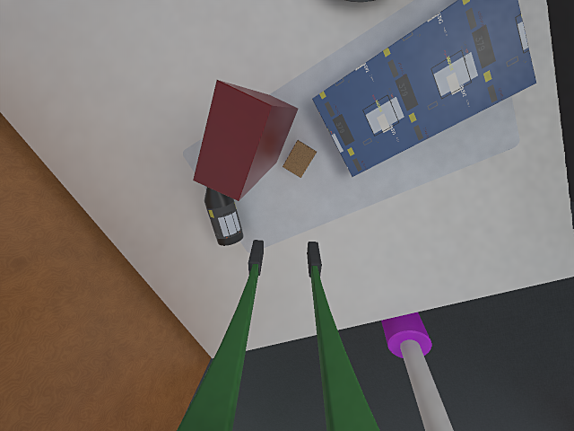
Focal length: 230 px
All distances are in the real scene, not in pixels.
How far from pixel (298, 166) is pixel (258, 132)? 20.1 cm
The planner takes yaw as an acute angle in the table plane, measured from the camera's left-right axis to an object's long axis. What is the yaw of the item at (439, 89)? 32 deg
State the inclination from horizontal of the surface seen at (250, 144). 0 deg
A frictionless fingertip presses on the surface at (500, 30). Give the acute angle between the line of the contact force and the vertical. 0 deg
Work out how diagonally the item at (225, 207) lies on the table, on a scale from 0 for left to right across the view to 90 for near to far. 80 deg
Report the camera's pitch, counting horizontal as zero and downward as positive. 64 deg
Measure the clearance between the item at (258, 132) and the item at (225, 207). 6.6 cm
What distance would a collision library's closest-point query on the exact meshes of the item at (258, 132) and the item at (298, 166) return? 1.2 cm
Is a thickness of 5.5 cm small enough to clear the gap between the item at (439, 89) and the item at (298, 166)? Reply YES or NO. NO
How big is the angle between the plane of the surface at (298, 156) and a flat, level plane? 0 deg
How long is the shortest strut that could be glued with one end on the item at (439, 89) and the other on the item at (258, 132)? 2.6 cm
